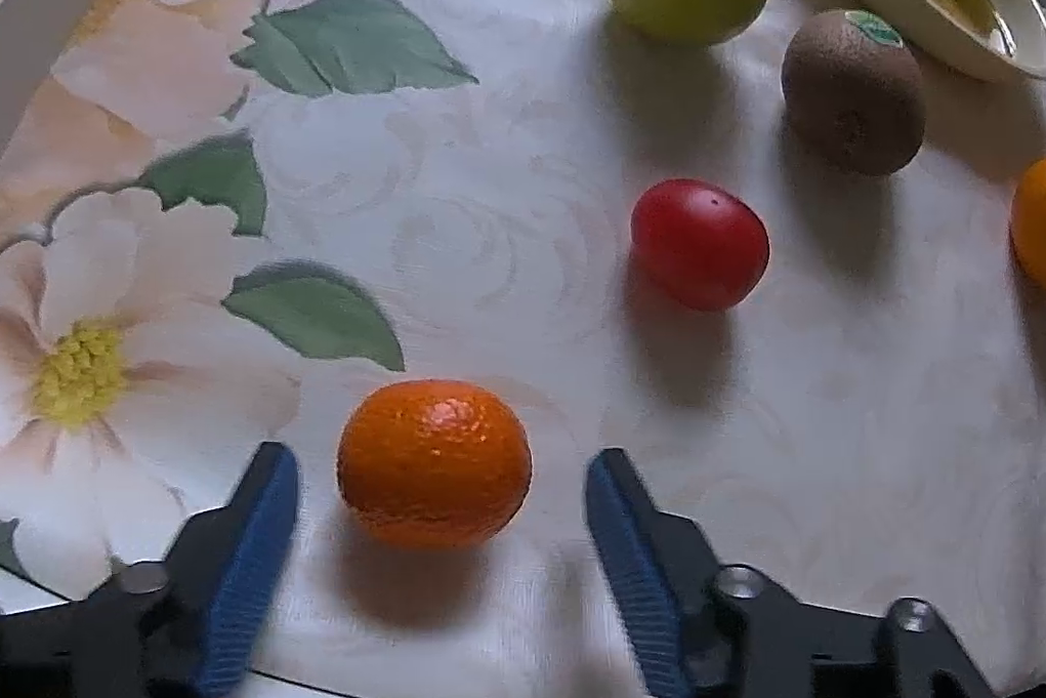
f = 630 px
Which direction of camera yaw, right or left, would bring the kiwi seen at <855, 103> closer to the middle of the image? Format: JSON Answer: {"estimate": "right"}
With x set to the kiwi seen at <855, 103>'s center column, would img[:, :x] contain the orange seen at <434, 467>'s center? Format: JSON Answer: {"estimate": "yes"}
